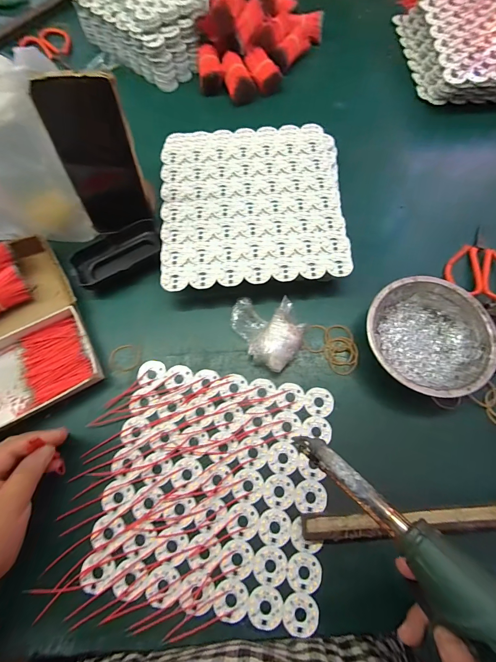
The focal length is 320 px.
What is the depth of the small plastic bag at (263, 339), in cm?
35.7
